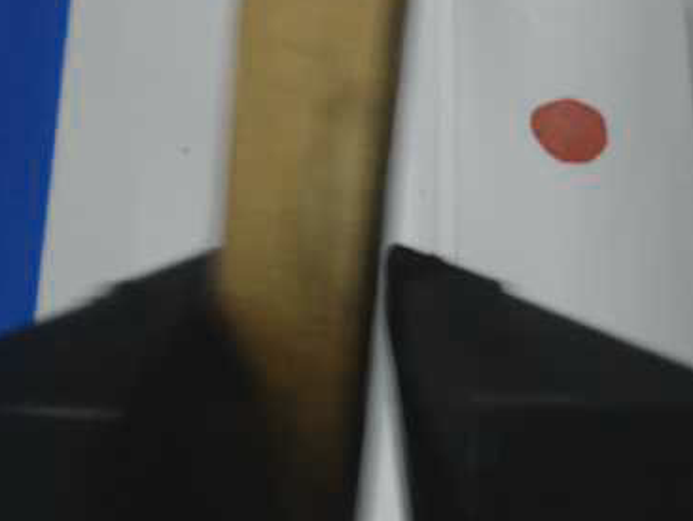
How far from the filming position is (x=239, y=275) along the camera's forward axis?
4.96 inches

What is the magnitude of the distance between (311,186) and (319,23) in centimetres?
1.6

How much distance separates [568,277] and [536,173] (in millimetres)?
23

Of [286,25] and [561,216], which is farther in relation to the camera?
[561,216]

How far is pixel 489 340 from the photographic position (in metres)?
0.105

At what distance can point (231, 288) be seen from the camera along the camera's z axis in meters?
0.126

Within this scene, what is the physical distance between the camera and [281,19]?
124 mm

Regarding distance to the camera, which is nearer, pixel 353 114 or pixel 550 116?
pixel 353 114

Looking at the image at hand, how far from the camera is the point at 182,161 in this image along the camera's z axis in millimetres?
273

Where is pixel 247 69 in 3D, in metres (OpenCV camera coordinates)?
(-0.010, -0.020, 0.125)

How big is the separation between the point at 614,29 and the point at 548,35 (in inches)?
0.61

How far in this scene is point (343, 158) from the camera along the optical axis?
124 millimetres

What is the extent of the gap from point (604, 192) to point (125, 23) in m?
0.116

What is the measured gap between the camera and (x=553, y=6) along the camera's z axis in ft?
0.890

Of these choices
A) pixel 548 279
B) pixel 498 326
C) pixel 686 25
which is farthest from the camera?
pixel 686 25

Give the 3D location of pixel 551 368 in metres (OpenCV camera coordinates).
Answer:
(0.016, 0.008, 0.096)

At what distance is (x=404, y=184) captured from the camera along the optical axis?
274 mm

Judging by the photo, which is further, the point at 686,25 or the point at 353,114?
the point at 686,25

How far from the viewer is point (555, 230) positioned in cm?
25.3

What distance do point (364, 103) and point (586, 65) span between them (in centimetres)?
15.4

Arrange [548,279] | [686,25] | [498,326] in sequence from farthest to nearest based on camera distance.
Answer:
[686,25], [548,279], [498,326]

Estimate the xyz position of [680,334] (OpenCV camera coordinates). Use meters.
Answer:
(0.067, 0.015, 0.250)

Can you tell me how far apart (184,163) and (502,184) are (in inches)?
2.80
